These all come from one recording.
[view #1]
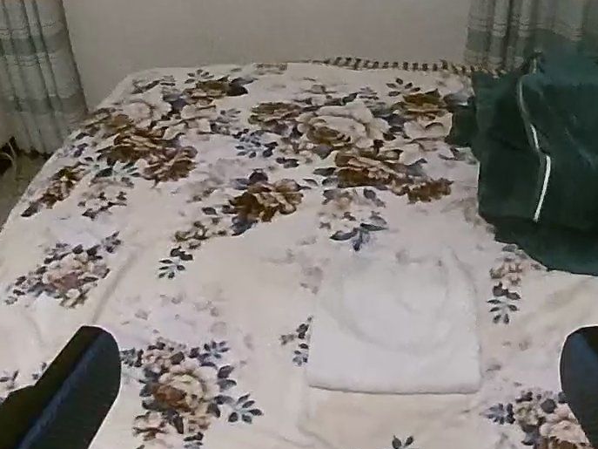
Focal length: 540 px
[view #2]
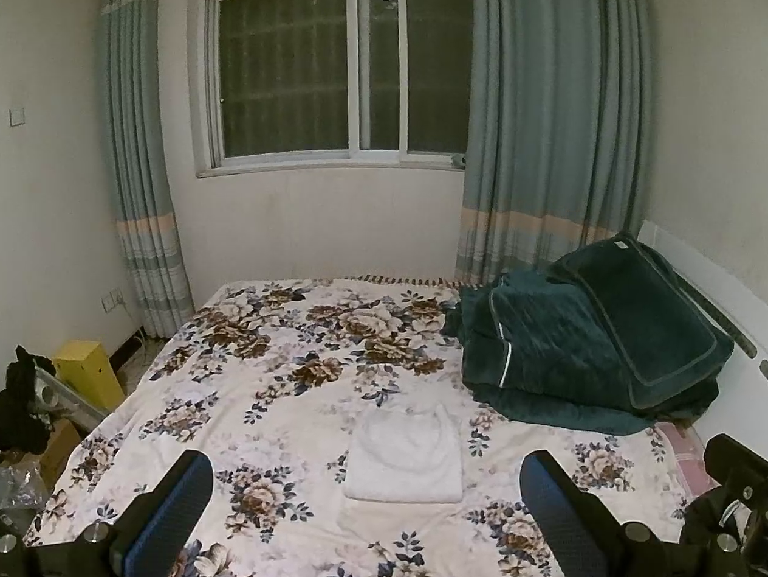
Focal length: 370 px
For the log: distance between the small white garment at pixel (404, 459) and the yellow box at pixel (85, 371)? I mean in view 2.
152.3 centimeters.

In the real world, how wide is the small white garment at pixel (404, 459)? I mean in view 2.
26.4 centimeters.

